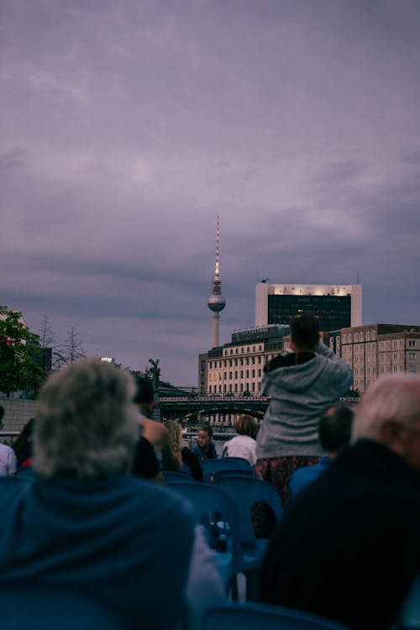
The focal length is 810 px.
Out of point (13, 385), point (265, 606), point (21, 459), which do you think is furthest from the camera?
point (13, 385)

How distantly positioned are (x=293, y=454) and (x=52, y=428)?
3724mm

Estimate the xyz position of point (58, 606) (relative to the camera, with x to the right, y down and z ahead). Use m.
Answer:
(-0.42, 0.80, 2.22)

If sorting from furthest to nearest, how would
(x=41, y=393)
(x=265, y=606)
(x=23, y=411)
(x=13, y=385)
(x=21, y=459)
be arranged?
(x=13, y=385) → (x=23, y=411) → (x=21, y=459) → (x=41, y=393) → (x=265, y=606)

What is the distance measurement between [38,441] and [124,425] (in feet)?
0.86

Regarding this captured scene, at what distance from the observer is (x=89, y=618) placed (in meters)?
2.22

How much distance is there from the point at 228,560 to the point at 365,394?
329 centimetres

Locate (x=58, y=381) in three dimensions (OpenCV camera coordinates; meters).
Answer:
(-0.45, 0.20, 2.42)

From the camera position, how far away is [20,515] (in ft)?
7.89

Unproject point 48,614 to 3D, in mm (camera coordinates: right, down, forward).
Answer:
(-443, 821, 2219)

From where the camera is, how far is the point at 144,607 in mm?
2258

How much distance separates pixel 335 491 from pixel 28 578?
3.02ft

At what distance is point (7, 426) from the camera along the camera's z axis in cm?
4203

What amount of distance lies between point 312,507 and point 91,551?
0.67m

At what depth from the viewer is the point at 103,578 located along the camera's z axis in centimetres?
222

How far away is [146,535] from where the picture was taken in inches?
89.1

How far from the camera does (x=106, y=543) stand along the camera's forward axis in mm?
2229

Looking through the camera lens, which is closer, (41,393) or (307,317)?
(41,393)

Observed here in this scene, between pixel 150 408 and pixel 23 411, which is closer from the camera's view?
pixel 150 408

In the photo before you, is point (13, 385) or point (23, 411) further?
point (13, 385)

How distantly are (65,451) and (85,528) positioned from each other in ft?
0.79

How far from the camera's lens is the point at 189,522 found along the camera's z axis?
2.39m

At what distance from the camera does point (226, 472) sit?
7.21 metres
